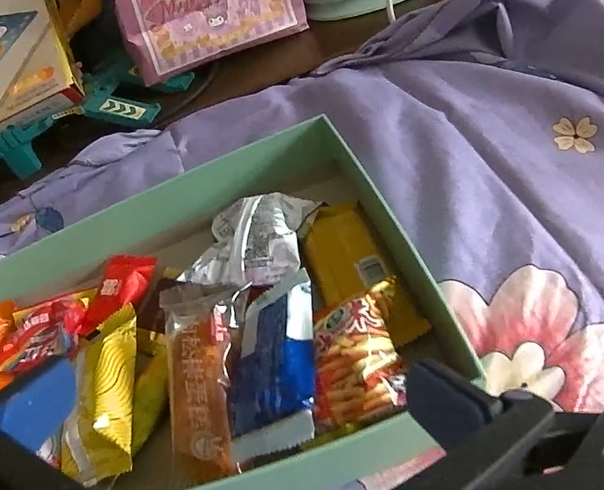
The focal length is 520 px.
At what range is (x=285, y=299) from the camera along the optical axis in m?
0.271

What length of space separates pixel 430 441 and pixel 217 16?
0.488 meters

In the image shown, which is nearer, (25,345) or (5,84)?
(25,345)

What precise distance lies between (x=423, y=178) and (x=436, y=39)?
19.7 cm

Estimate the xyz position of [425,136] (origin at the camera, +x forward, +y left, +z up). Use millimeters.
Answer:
(400, -100, 86)

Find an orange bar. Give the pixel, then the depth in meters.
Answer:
(194,391), 0.263 meters

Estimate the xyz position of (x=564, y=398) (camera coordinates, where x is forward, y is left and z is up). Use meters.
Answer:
(0.244, -0.143, -0.081)

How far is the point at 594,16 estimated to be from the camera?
397 millimetres

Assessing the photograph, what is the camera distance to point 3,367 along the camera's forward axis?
332 mm

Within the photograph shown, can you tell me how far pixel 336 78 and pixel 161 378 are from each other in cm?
33.3

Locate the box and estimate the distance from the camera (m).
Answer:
(149, 211), 0.387 m

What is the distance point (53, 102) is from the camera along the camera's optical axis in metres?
0.519

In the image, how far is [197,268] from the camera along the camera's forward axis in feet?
1.132

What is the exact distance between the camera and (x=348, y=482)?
24.7 centimetres

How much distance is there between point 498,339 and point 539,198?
0.116 metres

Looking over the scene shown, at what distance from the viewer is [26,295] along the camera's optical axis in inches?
15.83

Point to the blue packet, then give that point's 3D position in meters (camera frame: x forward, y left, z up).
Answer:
(276, 356), at (0.249, 0.012, -0.055)

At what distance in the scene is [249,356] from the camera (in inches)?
10.38

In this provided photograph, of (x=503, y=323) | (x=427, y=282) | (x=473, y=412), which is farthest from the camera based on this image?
(x=503, y=323)

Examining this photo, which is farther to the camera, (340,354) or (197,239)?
(197,239)
